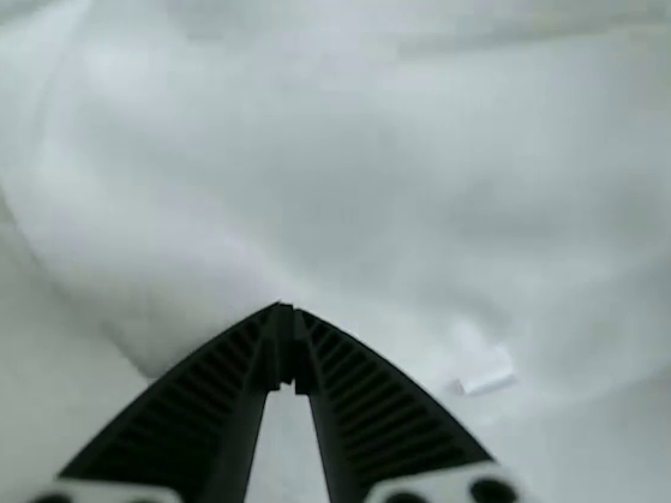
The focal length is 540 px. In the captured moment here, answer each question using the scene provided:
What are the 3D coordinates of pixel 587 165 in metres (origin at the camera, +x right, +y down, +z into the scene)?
(0.066, -0.023, 0.145)

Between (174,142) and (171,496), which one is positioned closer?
(171,496)

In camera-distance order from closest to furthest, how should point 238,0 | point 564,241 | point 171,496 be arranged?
1. point 171,496
2. point 238,0
3. point 564,241

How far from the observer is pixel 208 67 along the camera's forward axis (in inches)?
4.99

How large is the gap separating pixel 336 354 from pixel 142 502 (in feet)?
0.16

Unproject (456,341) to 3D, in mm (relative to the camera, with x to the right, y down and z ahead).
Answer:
(36, 27, 162)

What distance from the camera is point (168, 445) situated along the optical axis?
0.09 metres

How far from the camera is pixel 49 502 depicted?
72 millimetres

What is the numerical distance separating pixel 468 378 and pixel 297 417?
0.05 metres

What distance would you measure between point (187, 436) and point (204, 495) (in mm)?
13

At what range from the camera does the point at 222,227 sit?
0.14 meters

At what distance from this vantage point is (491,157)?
14.3 centimetres

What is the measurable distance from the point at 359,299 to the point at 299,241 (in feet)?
0.08

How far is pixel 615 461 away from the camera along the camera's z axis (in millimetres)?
178

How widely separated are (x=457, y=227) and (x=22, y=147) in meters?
0.11

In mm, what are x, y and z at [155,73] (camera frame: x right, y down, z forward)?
(-42, -42, 126)

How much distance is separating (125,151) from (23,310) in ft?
0.18

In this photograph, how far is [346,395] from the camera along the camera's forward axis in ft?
0.33

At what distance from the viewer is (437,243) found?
0.15 metres

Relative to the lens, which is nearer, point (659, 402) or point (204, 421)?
point (204, 421)

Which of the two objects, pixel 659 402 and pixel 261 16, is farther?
pixel 659 402

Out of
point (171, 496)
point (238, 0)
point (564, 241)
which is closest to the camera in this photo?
point (171, 496)

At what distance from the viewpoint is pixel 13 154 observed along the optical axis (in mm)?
131
